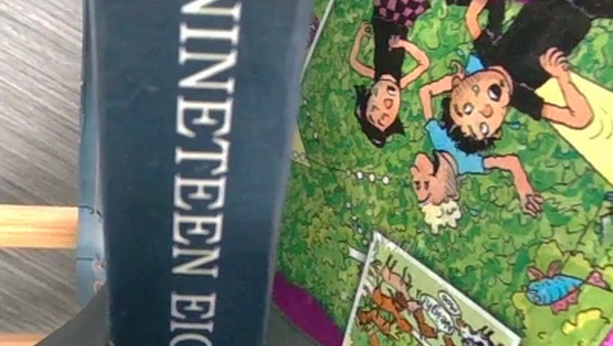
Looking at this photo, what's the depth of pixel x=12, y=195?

Roughly 10.1 in.

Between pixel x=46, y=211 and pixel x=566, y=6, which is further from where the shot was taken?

Pixel x=46, y=211.

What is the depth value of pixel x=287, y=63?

Roughly 2.1 in.

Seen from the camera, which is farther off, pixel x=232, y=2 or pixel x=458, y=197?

Pixel x=458, y=197.

